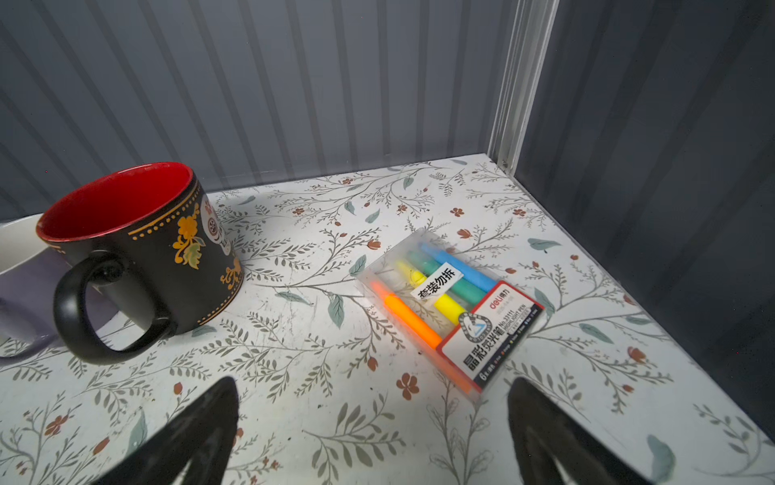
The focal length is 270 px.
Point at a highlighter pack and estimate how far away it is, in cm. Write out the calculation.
Pixel: (464, 315)
Edges: (387, 251), (508, 354)
Apparent size = sqrt((508 - 387)^2 + (354 - 251)^2) = 159 px
Physical size: about 13.4 cm
Depth = focal length * physical size / apparent size = 270 * 13.4 / 159 = 22.8 cm
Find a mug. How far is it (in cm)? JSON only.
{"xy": [138, 235], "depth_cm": 19.2}
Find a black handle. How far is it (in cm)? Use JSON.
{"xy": [101, 270], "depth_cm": 18.1}
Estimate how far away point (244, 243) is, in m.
0.338
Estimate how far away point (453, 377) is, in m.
0.198
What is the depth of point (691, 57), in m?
0.215
